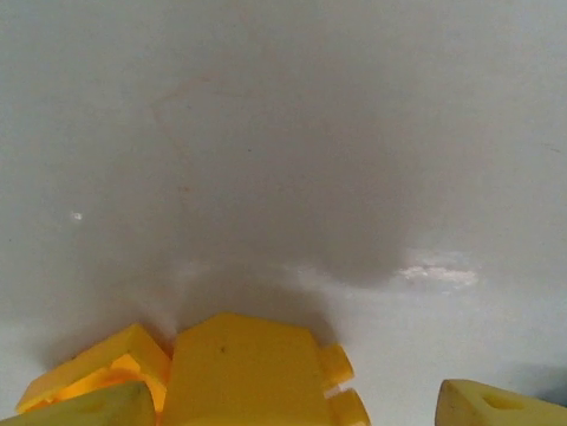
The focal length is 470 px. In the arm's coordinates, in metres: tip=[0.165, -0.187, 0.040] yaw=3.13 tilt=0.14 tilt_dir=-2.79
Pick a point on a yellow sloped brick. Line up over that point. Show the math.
Yellow sloped brick: at (251, 404)
Going straight down, the gripper lands at: (294, 404)
Gap right in the picture ~ -0.009 m
Gap up in the picture ~ 0.005 m
Picture right, in the arm's axes = (cos(yaw), sin(yaw)) = (cos(3.13), sin(3.13)) = (-1.000, 0.012)
Picture up, in the arm's axes = (-sin(yaw), cos(yaw)) = (-0.012, -1.000)
Move = gap right * picture right + gap up * picture up = -0.009 * (-1.000, 0.012) + 0.005 * (-0.012, -1.000) = (0.009, -0.005) m
New position = tip + move = (0.165, -0.187) + (0.009, -0.005) = (0.174, -0.192) m
Distance to move = sqrt(0.009**2 + (-0.005)**2) = 0.010 m
Already lined up (within 0.02 m)? 0.010 < 0.02, so yes
